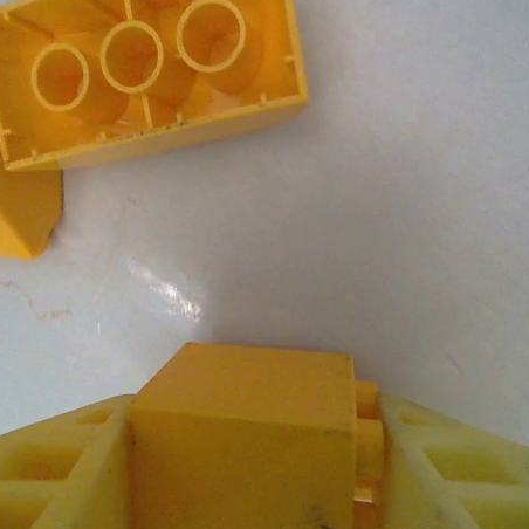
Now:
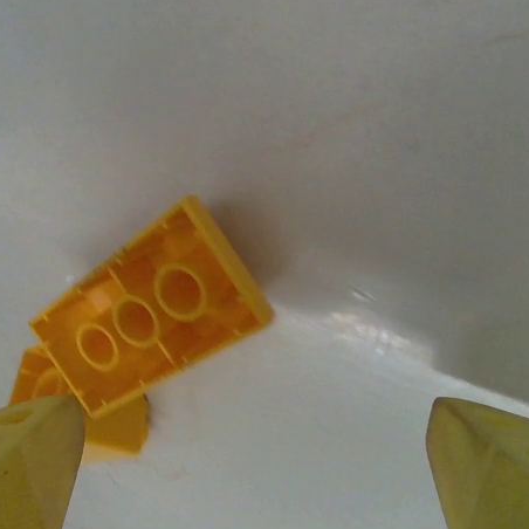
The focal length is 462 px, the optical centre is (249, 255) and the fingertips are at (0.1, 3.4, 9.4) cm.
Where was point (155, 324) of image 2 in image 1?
[156, 67]
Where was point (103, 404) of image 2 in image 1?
[32, 155]
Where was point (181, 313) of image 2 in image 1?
[199, 61]
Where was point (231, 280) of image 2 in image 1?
[288, 31]
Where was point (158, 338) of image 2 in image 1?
[148, 89]
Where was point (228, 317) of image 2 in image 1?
[258, 83]
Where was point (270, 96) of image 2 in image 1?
out of view
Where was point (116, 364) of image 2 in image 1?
[75, 108]
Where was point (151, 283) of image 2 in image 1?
[178, 14]
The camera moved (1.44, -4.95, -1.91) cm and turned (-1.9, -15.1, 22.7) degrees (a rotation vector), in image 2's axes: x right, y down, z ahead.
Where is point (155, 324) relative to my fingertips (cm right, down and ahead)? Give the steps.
Match in image 1: (156, 67)
Lens distortion: small
Corrected for the turn = (156, 67) rotated by (1.9, 15.1, -22.7) degrees = (209, 83)
Parallax in y = 83 - 324 = -241 px
Pixels from centre = 83 - 255 = -172 px
Depth = (focal length * move down - pixels from centre * move ahead) / parallax = (462 * (-4.95) - (-172) * (-1.91)) / (-241) = (-2286.9 - 328.52) / (-241) = -2615.42 / (-241) = 10.9 cm
Right of the camera = (x - centre x) * depth / focal length = (155 - 249) * 10.9 / 462 = -2.2 cm
Down from the camera = (y - centre y) * depth / focal length = (324 - 255) * 10.9 / 462 = 1.6 cm
From the fingertips = (right, down, depth) - fingertips = (-2.2, 1.6, 10.9) - (0.1, 3.4, 9.4) = (-2.3, -1.8, 1.5) cm
If I closed now, would that point be between the fingertips? no
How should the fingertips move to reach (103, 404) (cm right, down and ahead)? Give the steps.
Match in image 1: (32, 155)
Lens distortion: small
Corrected for the turn = (32, 155) rotated by (1.9, 15.1, -22.7) degrees = (142, 210)
Parallax in y = 210 - 404 = -194 px
Pixels from centre = 210 - 255 = -45 px
Depth = (focal length * move down - pixels from centre * move ahead) / parallax = (462 * (-4.95) - (-45) * (-1.91)) / (-194) = (-2286.9 - 85.95) / (-194) = -2372.85 / (-194) = 12.2 cm
Right of the camera = (x - centre x) * depth / focal length = (103 - 249) * 12.2 / 462 = -3.9 cm
Down from the camera = (y - centre y) * depth / focal length = (404 - 255) * 12.2 / 462 = 3.9 cm
From the fingertips = (right, down, depth) - fingertips = (-3.9, 3.9, 12.2) - (0.1, 3.4, 9.4) = (-4.0, 0.5, 2.8) cm
If I closed now, would that point be between the fingertips? no
